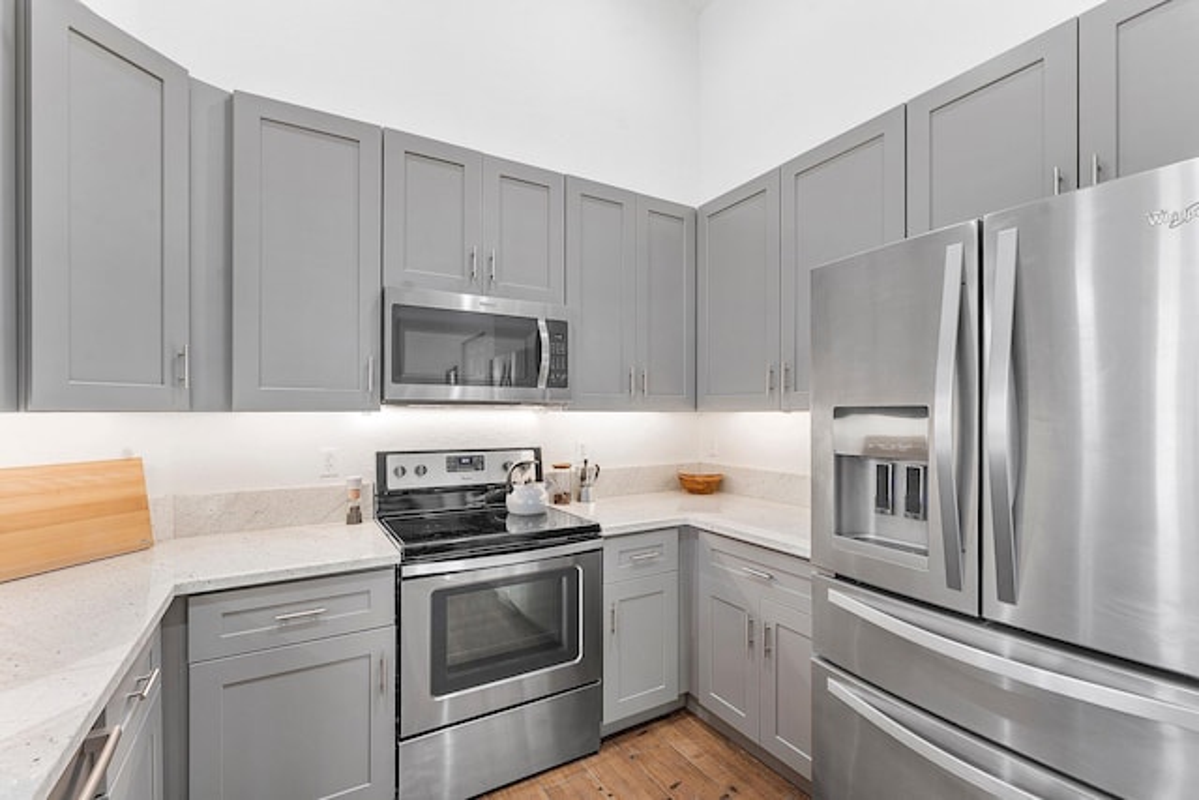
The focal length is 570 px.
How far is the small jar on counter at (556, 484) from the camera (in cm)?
283.0
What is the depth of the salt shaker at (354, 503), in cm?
229.7
